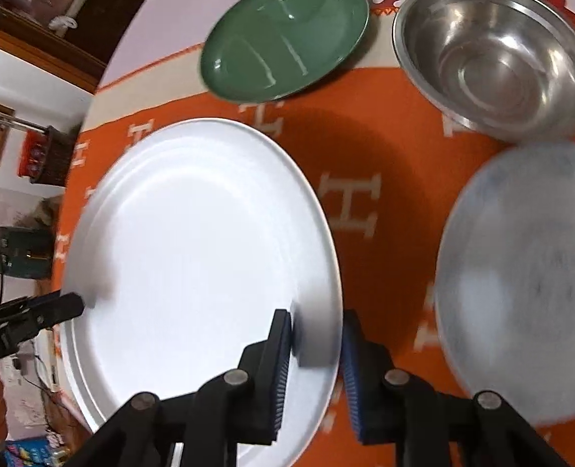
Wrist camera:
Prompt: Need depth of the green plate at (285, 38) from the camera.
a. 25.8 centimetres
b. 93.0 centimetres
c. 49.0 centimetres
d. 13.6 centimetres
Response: a

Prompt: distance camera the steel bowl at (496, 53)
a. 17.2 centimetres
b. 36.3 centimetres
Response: a

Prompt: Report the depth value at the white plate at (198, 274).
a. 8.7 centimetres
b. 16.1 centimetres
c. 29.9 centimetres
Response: b

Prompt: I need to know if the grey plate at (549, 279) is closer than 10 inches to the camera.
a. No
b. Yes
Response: b

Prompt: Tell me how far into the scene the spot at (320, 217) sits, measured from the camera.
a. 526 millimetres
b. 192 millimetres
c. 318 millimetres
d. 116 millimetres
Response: d

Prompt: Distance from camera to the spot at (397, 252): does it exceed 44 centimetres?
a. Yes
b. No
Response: b

